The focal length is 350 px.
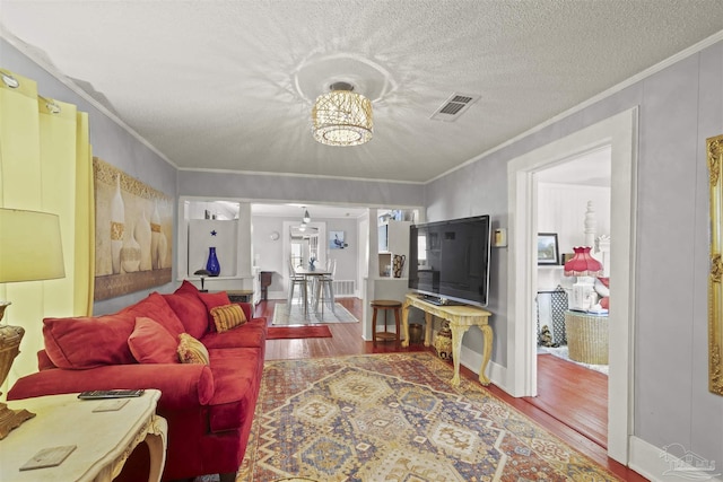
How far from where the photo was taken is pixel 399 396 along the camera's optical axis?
121 inches

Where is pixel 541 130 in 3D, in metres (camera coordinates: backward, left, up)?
(-2.92, -1.51, 0.93)

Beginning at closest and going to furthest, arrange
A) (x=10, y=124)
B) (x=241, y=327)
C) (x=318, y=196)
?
1. (x=10, y=124)
2. (x=241, y=327)
3. (x=318, y=196)

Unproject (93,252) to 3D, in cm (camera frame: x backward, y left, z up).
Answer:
(-226, 174, -7)

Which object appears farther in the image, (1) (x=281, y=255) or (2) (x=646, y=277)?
(1) (x=281, y=255)

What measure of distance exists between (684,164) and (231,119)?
300 centimetres

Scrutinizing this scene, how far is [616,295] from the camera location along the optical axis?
87.2 inches

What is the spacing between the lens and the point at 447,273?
3.92 metres

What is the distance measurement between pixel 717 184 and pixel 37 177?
11.1 feet

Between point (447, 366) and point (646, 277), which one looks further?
point (447, 366)

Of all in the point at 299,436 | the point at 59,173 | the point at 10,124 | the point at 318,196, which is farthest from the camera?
the point at 318,196

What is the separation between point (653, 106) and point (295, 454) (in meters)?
3.00

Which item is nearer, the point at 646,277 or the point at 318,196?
the point at 646,277

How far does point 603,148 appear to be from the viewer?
243 cm

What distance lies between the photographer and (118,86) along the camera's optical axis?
2301 millimetres

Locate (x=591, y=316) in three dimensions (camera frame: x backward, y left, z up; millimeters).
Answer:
(-4062, -2681, -883)

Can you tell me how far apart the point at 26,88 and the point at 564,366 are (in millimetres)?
5090

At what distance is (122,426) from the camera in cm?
122

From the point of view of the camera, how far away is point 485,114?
8.89 ft

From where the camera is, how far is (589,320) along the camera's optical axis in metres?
4.07

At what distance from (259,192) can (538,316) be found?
4185 mm

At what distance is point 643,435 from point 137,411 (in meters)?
2.67

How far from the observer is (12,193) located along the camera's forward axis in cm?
164
